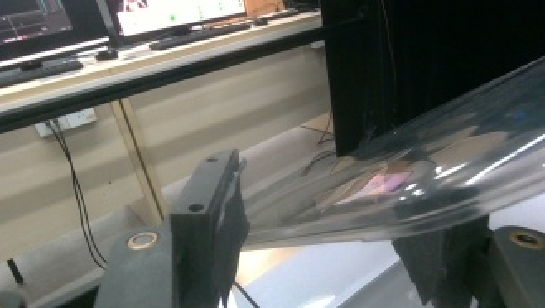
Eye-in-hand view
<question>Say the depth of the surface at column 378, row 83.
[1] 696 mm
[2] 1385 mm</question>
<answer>2</answer>
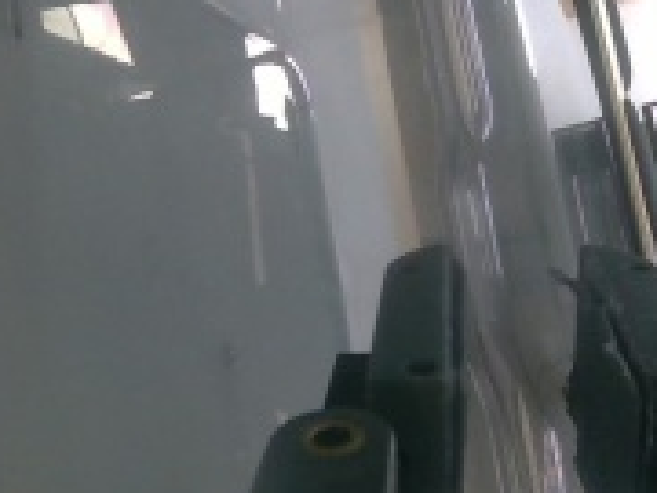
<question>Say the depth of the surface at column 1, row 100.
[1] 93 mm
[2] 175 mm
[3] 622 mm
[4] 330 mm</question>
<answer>2</answer>
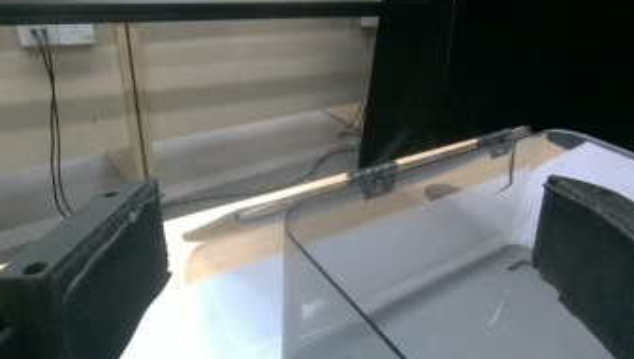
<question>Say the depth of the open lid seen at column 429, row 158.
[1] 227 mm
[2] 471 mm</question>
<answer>1</answer>
